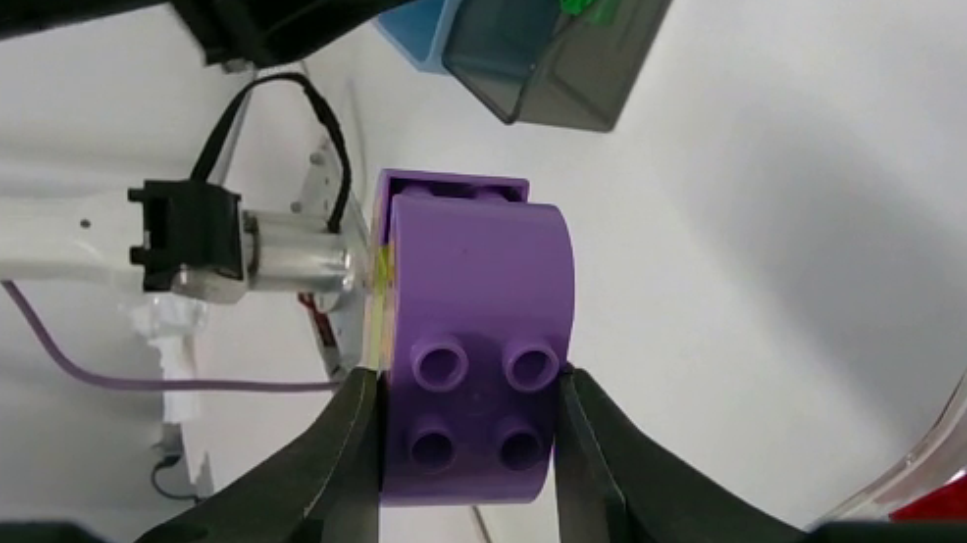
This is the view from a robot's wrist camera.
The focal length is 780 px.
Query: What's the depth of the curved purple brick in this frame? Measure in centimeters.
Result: It's 13.5 cm away.
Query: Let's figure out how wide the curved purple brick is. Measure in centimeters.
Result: 3.0 cm, roughly.
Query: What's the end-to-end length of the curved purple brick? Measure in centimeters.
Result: Roughly 6.7 cm at its longest.
